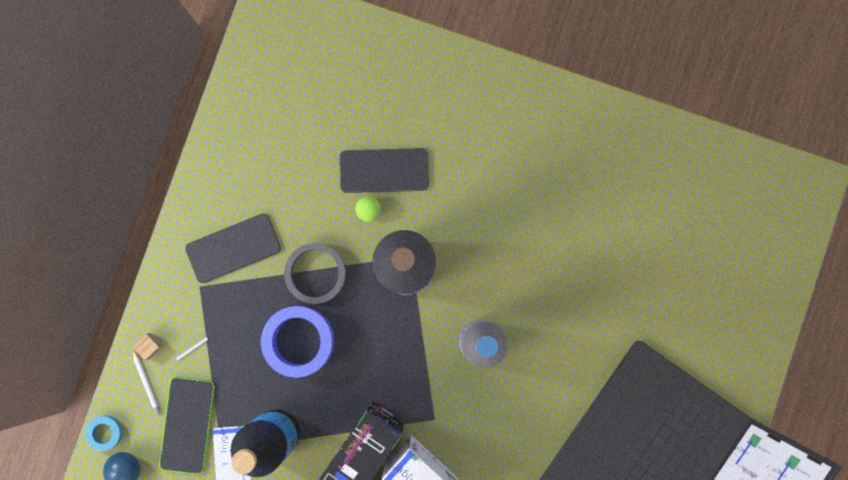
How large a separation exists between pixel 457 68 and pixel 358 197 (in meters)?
0.26

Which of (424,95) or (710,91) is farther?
(710,91)

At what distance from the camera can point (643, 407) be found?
162.3cm

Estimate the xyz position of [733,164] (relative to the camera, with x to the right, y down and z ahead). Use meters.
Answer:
(0.499, -0.122, 1.659)

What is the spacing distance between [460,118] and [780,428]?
125.2 centimetres

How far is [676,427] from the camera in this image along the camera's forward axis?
162.1 centimetres

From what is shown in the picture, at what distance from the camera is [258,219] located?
1.65m

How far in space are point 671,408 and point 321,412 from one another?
0.55 meters

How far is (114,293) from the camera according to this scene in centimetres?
243.0

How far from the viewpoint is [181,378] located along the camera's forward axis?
1.63 meters

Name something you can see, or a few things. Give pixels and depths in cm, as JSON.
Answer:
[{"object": "block", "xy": [147, 346], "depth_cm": 161.1}, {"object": "phone", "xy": [233, 248], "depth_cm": 164.2}]

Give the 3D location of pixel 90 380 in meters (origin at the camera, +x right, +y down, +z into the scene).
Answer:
(-0.784, 0.330, 2.417)

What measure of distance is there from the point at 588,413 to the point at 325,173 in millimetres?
567

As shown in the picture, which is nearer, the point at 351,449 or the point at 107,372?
the point at 351,449

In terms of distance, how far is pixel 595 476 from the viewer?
5.302 ft

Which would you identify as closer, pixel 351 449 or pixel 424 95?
pixel 351 449

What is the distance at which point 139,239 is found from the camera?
7.999 feet

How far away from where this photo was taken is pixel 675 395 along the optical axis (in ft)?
5.33
